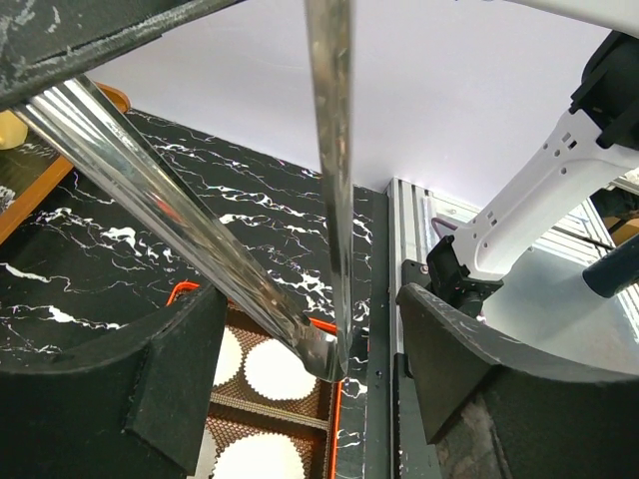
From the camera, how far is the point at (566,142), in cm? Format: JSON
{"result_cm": 34.2}
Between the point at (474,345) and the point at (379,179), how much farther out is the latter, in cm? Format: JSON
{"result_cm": 70.7}
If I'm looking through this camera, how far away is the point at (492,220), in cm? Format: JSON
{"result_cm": 42.2}
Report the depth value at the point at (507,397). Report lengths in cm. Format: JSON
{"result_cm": 6.6}
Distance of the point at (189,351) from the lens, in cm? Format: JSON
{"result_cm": 10.8}
